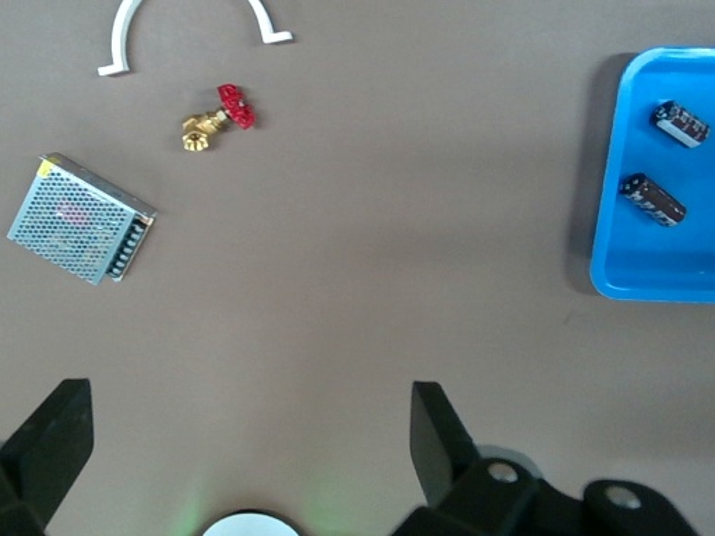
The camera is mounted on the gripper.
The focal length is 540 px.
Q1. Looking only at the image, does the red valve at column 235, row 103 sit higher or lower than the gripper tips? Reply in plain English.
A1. The red valve at column 235, row 103 is higher in the image.

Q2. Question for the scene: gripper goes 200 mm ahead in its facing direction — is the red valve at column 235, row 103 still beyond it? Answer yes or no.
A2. yes

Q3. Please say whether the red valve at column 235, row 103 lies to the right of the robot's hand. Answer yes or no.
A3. no

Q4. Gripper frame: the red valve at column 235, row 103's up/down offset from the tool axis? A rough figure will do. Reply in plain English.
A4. Go 131 mm up.

